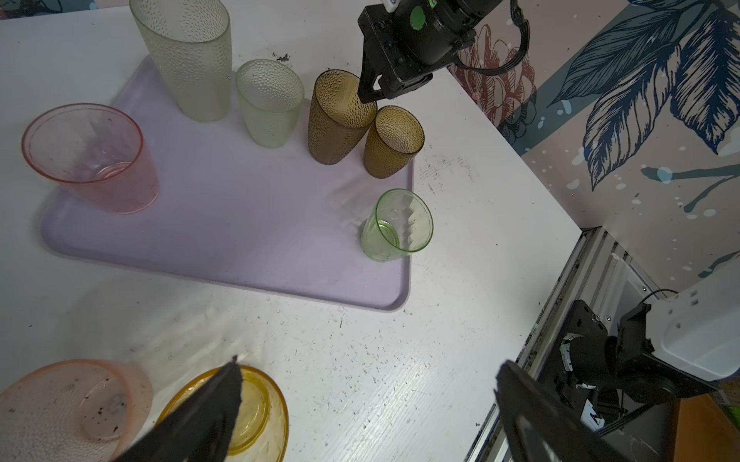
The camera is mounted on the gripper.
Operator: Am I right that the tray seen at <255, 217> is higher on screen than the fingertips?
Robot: Yes.
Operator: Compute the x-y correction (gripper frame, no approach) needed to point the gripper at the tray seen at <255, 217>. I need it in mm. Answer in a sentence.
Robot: It's 133 millimetres to the left and 46 millimetres down in the gripper's frame.
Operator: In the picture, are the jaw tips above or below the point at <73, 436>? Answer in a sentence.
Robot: The jaw tips appear above the point at <73, 436> in the picture.
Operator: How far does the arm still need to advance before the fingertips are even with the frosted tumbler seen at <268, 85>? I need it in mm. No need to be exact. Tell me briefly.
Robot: 311 millimetres ahead.
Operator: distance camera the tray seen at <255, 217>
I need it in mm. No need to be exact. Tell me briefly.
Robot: 316 millimetres or so.
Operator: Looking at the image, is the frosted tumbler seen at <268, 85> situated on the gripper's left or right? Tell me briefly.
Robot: That's left.
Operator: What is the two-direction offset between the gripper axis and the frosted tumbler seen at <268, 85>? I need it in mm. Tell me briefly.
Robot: Shift 123 millimetres to the left and 88 millimetres up.
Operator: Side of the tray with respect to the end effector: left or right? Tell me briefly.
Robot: Going by the photo, left.
